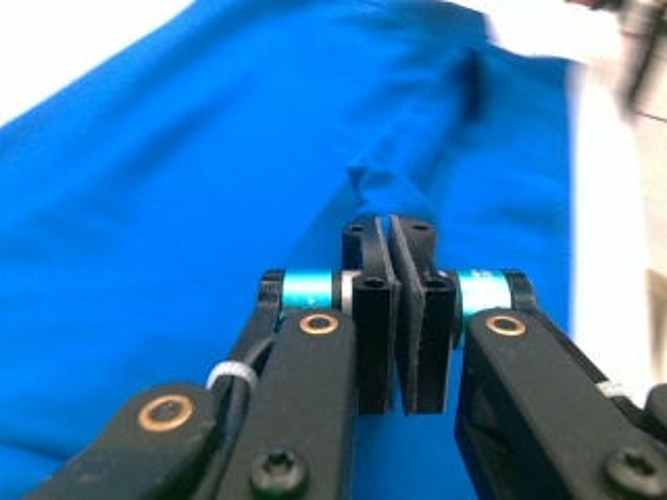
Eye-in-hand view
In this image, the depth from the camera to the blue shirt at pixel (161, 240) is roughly 6.3 inches.
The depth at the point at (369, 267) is 3.6 inches.
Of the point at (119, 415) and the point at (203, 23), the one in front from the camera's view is the point at (119, 415).
